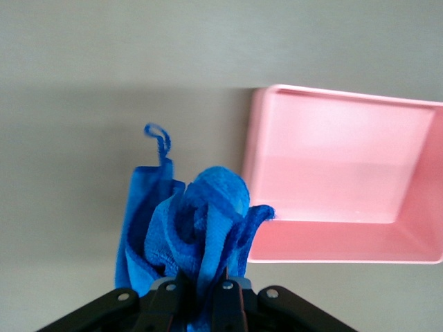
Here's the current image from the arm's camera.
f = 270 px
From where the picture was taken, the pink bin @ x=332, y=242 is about 427 mm away.
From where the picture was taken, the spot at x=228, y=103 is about 386 mm away.
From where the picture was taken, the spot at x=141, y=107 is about 375 mm away.
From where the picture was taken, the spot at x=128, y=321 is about 105 mm away.
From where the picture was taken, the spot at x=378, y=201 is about 476 mm away.
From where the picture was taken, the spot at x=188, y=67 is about 364 mm away.
